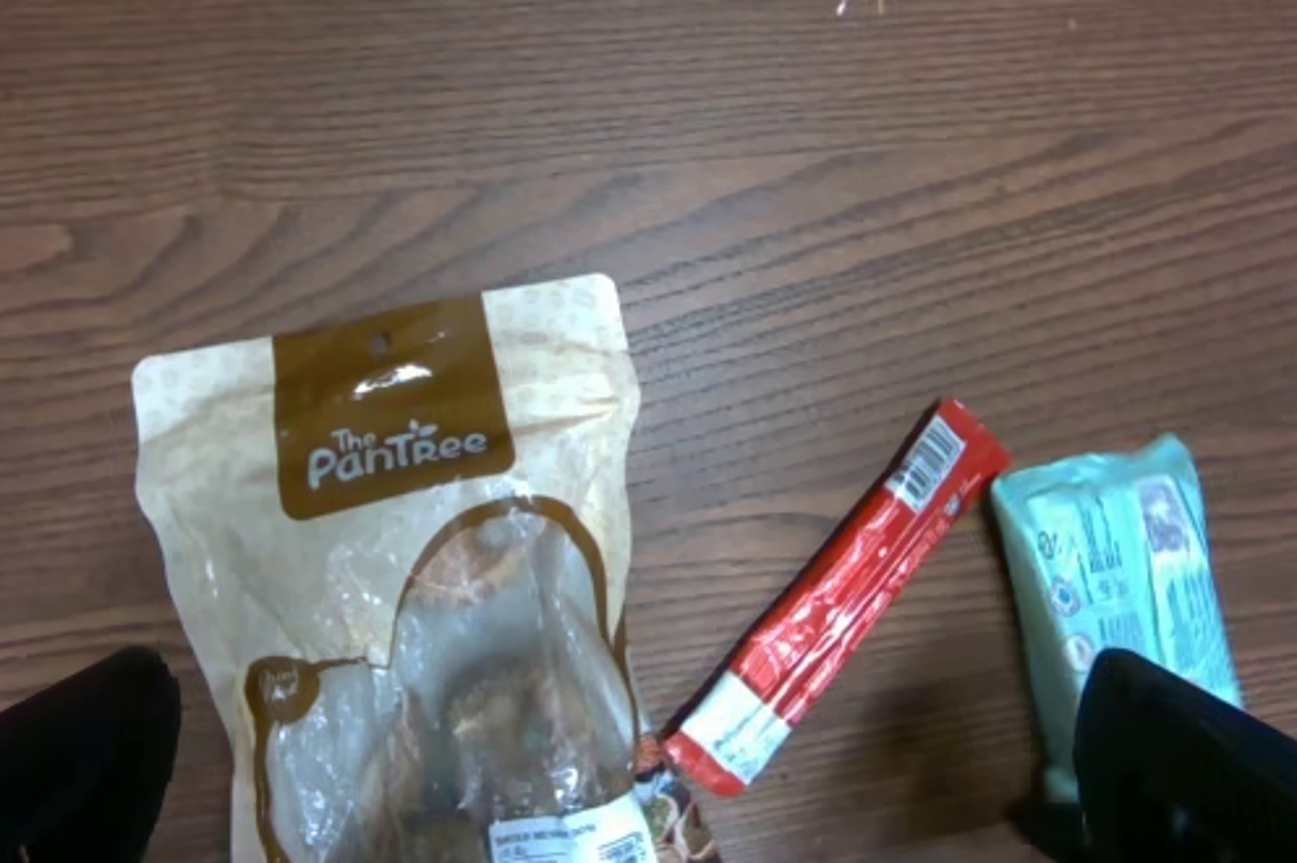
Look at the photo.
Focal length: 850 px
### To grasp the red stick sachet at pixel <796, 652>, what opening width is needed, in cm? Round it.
3 centimetres

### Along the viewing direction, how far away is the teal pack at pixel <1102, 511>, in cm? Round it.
30 centimetres

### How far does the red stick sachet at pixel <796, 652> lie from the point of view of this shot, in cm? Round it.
29 centimetres

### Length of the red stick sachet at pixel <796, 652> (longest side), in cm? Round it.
16 centimetres

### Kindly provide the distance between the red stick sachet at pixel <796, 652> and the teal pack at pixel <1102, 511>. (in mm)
121 millimetres

